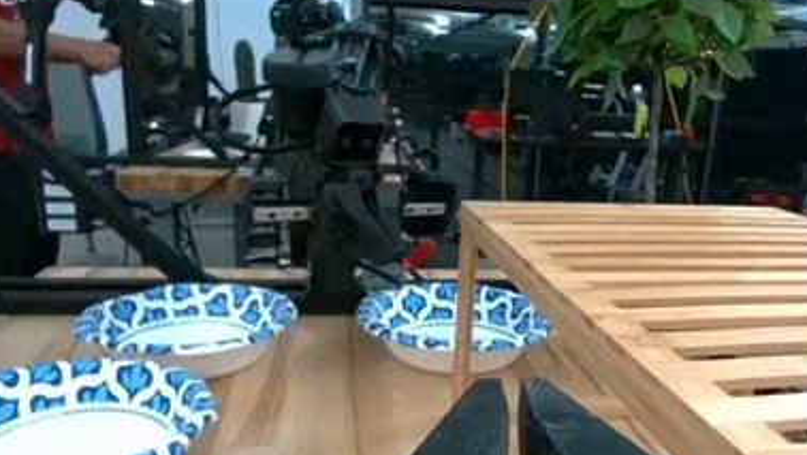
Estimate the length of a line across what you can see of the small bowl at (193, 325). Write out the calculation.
Real size ≈ 17.1 cm
Edges: (75, 331), (282, 331)
Apparent size = 282 − 75 = 207 px
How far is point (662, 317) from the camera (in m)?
0.258
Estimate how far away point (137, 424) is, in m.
0.484
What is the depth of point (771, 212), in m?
0.508
